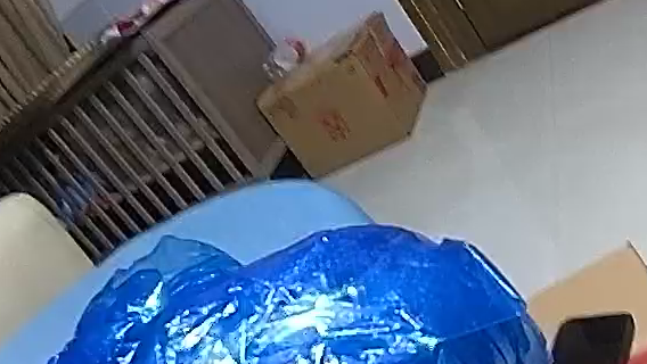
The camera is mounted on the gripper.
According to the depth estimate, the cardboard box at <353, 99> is 2.36 m from the camera.
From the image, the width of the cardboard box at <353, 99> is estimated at 0.41 m.
